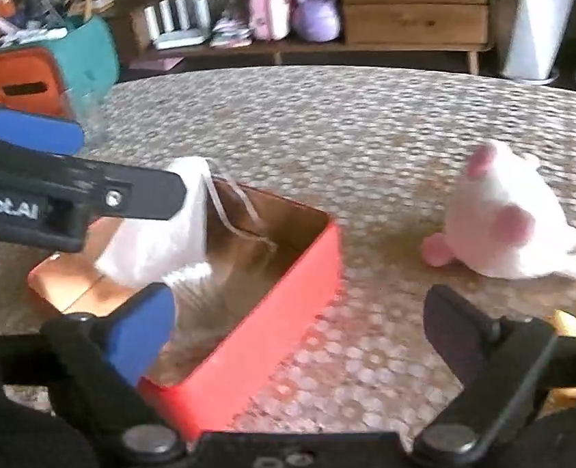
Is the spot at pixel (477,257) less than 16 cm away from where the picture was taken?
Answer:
no
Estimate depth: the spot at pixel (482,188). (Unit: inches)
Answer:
14.2 in
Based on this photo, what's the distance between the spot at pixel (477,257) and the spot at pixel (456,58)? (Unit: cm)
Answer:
158.1 cm
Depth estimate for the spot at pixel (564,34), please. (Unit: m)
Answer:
1.609 m
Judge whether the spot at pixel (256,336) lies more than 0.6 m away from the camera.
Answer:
no
